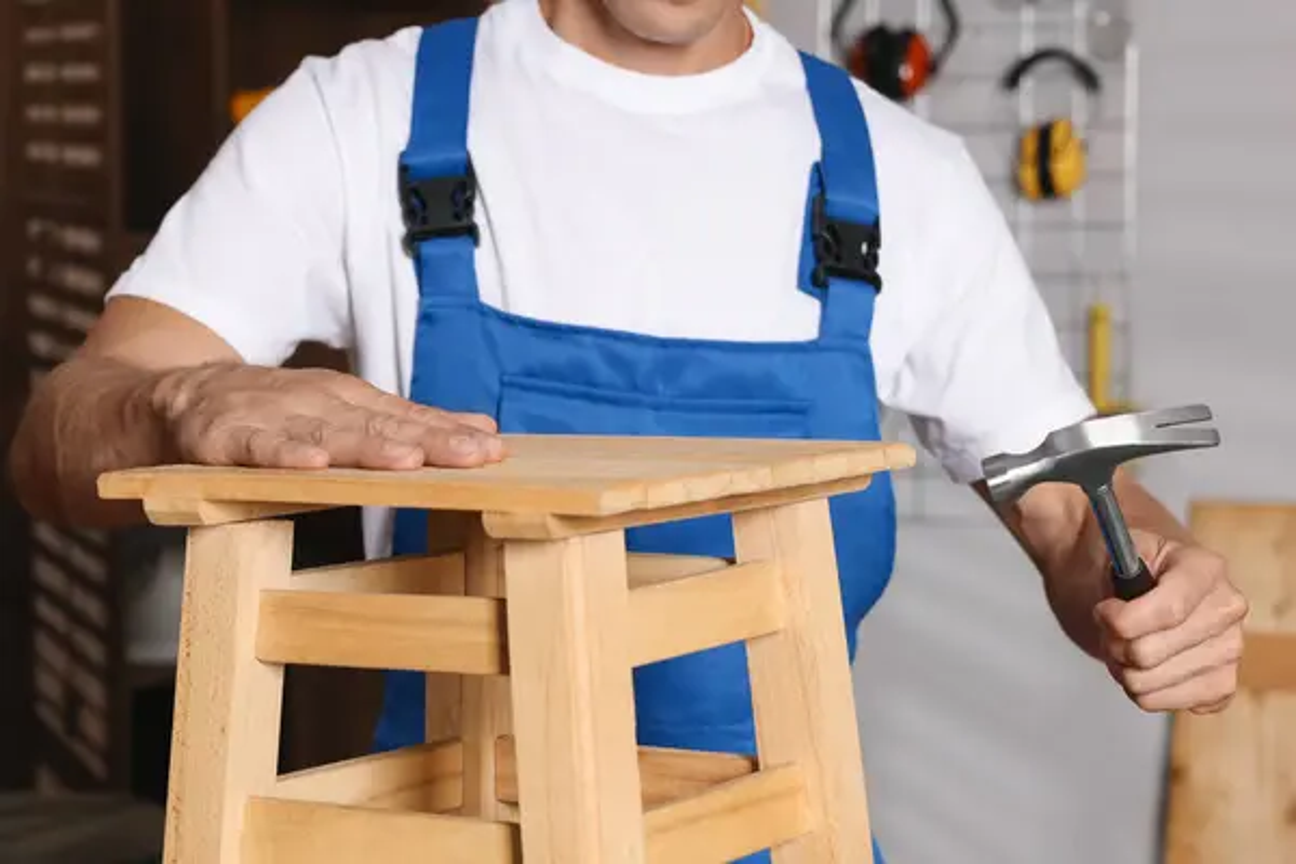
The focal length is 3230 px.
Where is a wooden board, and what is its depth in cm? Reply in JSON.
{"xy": [541, 476], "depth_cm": 174.1}
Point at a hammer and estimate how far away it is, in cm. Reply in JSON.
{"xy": [1098, 471], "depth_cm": 192.9}
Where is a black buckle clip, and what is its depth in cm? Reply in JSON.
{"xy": [843, 249], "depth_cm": 234.7}
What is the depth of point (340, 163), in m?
2.308
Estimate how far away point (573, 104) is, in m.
2.382
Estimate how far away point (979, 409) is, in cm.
243.4
